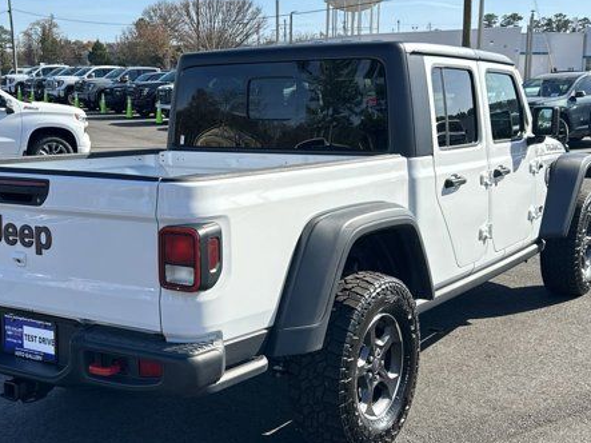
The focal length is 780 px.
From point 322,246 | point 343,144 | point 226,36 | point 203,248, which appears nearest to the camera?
point 203,248

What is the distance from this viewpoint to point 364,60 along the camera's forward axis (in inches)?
175

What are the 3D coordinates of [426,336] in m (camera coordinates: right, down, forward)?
(0.90, 0.80, 5.44)

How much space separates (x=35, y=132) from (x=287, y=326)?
11.2 meters

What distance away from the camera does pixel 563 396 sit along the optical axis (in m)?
4.55

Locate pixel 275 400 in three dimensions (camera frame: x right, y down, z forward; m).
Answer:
(-0.12, 1.04, 4.49)

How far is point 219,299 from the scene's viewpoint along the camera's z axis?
118 inches

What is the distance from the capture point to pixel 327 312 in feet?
11.1

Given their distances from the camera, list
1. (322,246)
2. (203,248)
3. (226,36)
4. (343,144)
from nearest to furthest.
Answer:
(203,248)
(322,246)
(343,144)
(226,36)

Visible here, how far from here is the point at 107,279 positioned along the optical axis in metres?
3.10

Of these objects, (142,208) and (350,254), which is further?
(350,254)

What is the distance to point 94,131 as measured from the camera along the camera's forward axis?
24644 mm

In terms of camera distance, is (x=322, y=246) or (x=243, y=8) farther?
(x=243, y=8)

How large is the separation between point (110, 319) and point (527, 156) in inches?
146

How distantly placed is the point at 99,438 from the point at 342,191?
70.7 inches

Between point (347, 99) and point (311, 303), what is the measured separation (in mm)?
1603

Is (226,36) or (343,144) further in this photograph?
(226,36)

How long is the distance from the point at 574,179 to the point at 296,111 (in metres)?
2.61

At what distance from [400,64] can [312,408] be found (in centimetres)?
197

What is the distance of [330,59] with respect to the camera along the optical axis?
4.55m

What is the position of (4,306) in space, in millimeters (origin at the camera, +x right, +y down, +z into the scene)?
(-1304, 380, 3428)

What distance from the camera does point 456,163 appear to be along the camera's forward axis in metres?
4.72

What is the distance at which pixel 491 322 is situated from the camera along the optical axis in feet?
19.6
